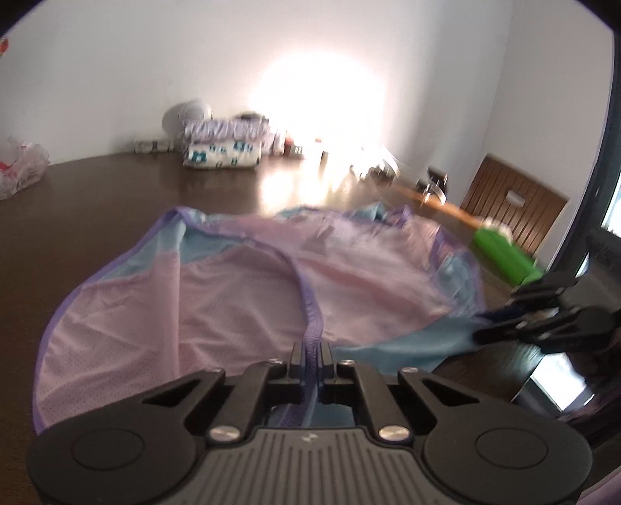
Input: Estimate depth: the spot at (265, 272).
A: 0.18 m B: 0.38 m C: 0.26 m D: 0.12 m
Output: C
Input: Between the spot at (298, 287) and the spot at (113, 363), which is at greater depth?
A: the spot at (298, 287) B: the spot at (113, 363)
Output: A
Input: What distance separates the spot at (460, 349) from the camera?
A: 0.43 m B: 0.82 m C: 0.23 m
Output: C
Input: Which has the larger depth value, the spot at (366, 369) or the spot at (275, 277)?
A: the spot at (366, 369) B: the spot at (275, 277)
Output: B
